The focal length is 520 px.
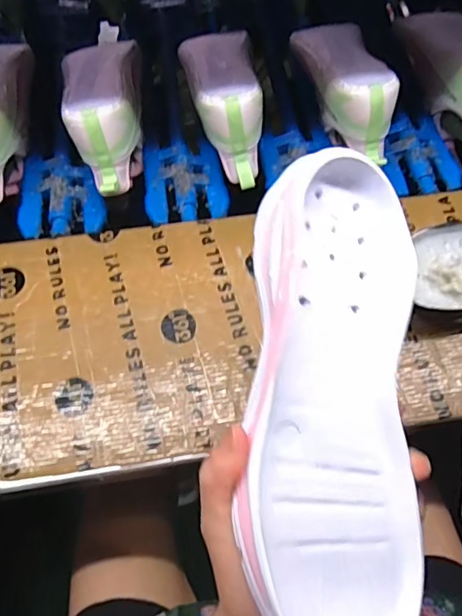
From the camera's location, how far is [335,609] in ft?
0.834

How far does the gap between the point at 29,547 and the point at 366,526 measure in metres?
0.913

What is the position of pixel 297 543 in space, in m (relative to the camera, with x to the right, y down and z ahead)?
(0.033, 0.117, 0.258)

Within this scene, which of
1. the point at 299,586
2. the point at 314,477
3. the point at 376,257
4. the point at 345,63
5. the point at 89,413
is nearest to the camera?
the point at 299,586

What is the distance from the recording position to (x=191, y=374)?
1.498 ft

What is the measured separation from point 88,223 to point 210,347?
0.212 metres

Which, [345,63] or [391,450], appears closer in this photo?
[391,450]

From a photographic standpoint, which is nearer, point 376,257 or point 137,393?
point 376,257

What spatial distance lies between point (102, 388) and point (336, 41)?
1.545ft

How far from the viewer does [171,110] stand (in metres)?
0.629

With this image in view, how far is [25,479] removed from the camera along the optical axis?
41.9 centimetres

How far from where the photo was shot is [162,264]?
1.651 ft

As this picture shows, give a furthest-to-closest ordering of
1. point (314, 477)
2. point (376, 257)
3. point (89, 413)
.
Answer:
1. point (89, 413)
2. point (376, 257)
3. point (314, 477)

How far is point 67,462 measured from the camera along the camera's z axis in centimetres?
42.4

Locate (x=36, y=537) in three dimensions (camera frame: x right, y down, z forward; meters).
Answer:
(-0.371, 0.437, 1.007)

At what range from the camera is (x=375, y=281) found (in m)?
0.300

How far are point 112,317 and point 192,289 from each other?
0.078 m

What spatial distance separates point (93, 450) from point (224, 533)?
20.4cm

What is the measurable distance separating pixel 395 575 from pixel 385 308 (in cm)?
14.1

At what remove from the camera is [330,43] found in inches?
23.34

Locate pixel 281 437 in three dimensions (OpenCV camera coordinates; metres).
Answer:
(0.026, 0.067, 0.267)

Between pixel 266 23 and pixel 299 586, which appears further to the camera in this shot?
pixel 266 23

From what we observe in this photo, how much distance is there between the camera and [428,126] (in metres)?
0.641
